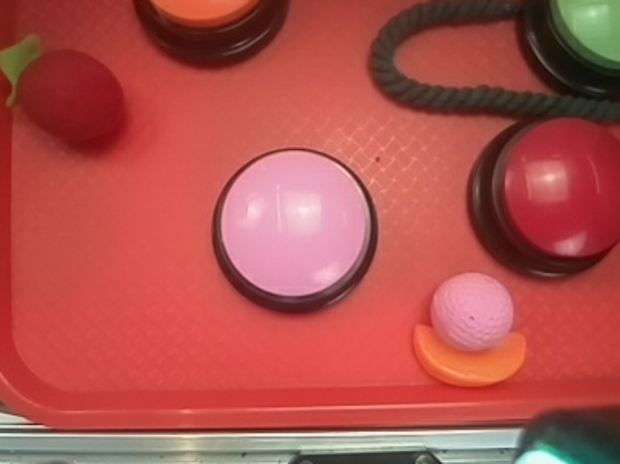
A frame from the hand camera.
How far is the pink button at pixel x=293, y=228 from me, looking through this camera?
Answer:
10.0 inches
The pink button at pixel x=293, y=228: how wide?
Answer:
3.1 inches
How far is the green button at pixel x=611, y=10 away from the small pale pink ribbed ball at pixel x=473, y=312?
Answer:
6.9 inches
dist the red button at pixel x=564, y=191 to the red tray at pixel x=115, y=379?
Answer:
9.7 inches
